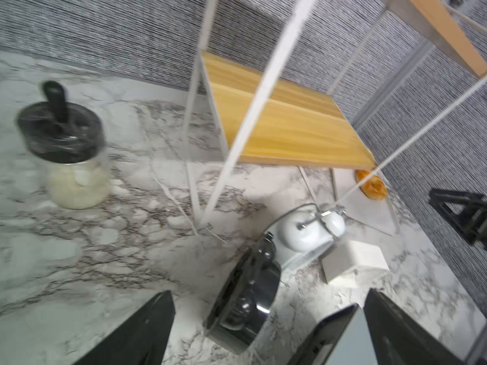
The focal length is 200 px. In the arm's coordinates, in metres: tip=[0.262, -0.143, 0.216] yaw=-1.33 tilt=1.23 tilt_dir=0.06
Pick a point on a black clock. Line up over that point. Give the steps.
Black clock: pixel (245, 300)
Spot straight below the gripper: (185, 345)
Offset right in the image ≈ 0.027 m
Offset up in the image ≈ 0.023 m
Image right, in the arm's axes = (cos(yaw), sin(yaw)) = (cos(-1.33), sin(-1.33)) = (0.238, -0.971)
Image up, in the arm's axes = (-sin(yaw), cos(yaw)) = (0.971, 0.238)
Move = offset right × image right + offset up × image up = 0.027 × (0.238, -0.971) + 0.023 × (0.971, 0.238) = (0.029, -0.021) m
Goal = tip + move = (0.262, -0.143) + (0.029, -0.021) = (0.291, -0.164) m
Length of the move = √(0.029² + (-0.021)²) = 0.036 m
Already lined up (within 0.02 m)? 0.036 ≥ 0.02, so no
